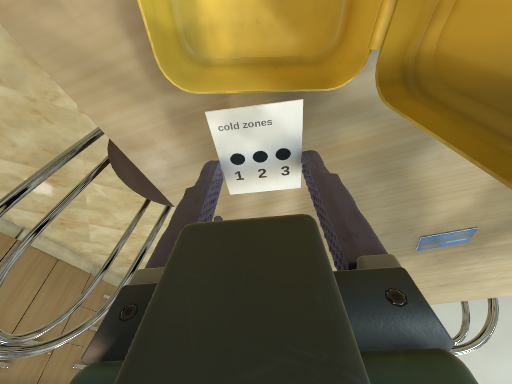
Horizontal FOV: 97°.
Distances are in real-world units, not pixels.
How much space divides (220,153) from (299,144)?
5.6 centimetres

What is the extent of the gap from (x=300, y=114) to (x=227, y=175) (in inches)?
2.78

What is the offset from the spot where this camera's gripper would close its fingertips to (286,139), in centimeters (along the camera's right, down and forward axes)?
(1.7, -1.6, -1.5)

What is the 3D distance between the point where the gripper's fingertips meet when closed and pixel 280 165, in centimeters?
1.5

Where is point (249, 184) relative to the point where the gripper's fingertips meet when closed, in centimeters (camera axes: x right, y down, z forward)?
(-0.9, 1.3, 1.5)

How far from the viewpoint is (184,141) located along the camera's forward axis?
0.238 metres

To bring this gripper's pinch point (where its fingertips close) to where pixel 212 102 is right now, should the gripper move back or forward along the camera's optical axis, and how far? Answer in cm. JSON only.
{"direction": "forward", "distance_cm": 4.1}

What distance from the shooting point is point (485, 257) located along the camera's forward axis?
17.74 inches

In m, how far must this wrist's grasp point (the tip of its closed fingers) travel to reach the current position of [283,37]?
0.098

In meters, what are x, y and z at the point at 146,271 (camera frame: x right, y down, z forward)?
(-0.039, 0.028, 0.079)

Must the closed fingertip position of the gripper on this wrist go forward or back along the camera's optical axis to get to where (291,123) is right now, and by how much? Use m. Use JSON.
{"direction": "back", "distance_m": 0.024}

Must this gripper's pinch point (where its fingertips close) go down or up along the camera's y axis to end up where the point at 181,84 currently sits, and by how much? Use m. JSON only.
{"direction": "up", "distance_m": 0.056}

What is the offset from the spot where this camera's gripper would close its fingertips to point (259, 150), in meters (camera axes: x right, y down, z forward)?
(-0.001, -0.010, -0.009)

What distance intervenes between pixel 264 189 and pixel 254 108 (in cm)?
7.1

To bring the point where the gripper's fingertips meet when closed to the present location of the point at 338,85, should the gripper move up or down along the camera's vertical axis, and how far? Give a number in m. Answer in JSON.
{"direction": "up", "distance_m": 0.055}

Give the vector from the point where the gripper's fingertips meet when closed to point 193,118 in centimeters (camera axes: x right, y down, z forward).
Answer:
(-6.5, -5.2, 5.2)

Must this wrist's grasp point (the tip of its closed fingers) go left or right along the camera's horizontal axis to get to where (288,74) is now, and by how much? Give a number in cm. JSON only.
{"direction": "right", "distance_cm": 2.1}

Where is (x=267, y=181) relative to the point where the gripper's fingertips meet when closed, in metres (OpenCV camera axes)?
(0.005, 0.011, 0.013)

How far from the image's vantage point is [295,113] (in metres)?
0.139

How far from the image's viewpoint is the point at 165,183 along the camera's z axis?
11.11 inches
